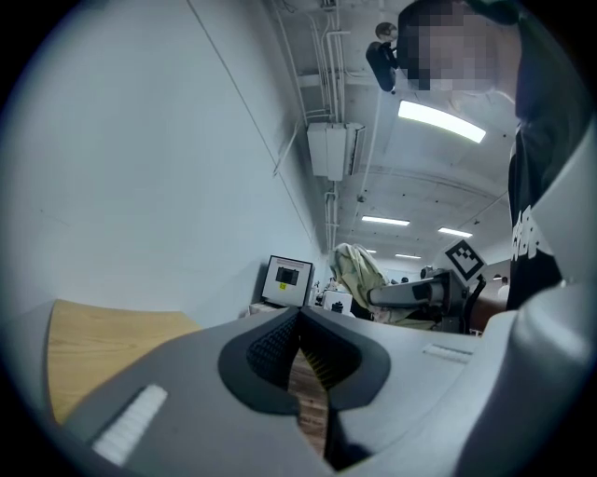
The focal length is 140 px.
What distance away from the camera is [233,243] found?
0.977 m

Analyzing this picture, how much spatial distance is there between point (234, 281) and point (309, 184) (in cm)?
244.5

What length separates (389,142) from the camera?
6.153 ft

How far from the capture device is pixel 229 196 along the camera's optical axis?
86.6 centimetres

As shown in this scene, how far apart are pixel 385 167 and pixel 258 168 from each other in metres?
2.602

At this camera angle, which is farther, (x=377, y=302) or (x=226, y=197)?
(x=226, y=197)

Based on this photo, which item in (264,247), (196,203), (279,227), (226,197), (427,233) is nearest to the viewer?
(196,203)

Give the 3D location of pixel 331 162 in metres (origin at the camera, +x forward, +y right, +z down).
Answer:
(1.986, 0.511, -1.168)

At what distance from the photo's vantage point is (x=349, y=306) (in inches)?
56.19

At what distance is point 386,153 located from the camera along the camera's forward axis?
6.874 ft

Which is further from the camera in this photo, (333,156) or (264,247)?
(333,156)

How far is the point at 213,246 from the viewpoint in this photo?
79.2 centimetres

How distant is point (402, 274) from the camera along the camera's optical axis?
5.218 meters

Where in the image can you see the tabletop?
[103, 349]

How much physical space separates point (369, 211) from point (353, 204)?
0.698 m

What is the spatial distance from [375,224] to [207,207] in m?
5.604

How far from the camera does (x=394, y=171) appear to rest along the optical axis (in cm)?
238.8

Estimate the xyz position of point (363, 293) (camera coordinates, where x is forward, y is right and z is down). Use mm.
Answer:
(215, 109, 94)
